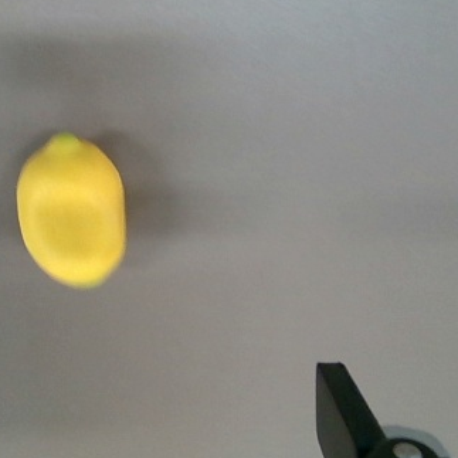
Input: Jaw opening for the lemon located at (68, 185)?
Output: The lemon located at (68, 185): about 6 cm.
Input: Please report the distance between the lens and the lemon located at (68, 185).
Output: The depth is 30 cm.
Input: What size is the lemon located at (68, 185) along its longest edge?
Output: That's around 9 cm.
